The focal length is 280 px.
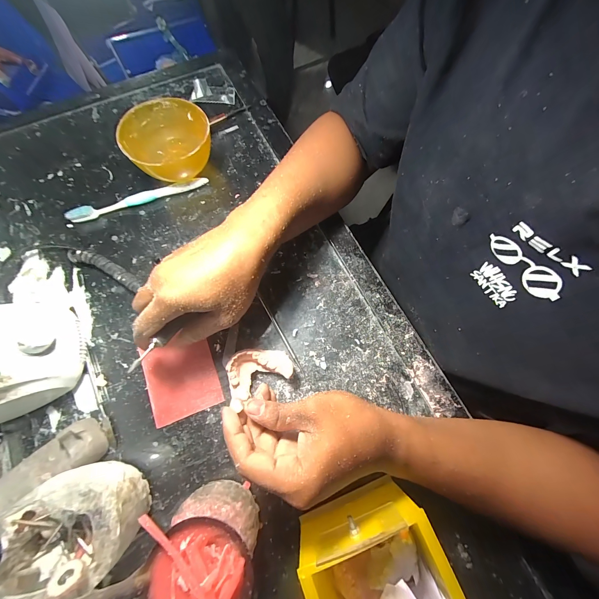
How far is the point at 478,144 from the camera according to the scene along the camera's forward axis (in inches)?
8.24

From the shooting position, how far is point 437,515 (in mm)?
282

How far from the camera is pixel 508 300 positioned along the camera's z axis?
0.771ft

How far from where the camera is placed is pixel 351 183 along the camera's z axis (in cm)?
34.4

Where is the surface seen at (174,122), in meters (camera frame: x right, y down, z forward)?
(-0.174, -0.247, 0.382)

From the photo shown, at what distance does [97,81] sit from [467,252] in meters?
0.80

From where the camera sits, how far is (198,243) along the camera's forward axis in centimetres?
25.6

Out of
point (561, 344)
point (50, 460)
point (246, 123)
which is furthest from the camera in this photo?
point (246, 123)

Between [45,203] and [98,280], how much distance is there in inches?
5.83

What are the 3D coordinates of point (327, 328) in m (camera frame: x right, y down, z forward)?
(0.034, 0.035, 0.336)

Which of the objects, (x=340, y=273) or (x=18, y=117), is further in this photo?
(x=18, y=117)

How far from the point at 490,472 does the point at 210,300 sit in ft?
0.90

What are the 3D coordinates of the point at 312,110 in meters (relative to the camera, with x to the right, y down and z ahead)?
(0.064, -0.972, 1.411)

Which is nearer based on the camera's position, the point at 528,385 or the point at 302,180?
the point at 528,385

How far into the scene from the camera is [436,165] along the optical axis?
0.25 m

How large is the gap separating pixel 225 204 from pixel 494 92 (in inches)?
12.18

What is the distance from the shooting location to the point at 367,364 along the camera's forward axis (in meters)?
0.32

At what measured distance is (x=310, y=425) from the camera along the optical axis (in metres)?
0.22

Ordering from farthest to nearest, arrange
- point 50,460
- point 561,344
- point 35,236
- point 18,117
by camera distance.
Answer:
1. point 18,117
2. point 35,236
3. point 50,460
4. point 561,344

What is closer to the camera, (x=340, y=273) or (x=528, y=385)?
(x=528, y=385)

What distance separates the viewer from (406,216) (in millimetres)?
316

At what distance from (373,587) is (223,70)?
2.286 feet

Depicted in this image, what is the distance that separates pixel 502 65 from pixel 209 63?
1.547ft
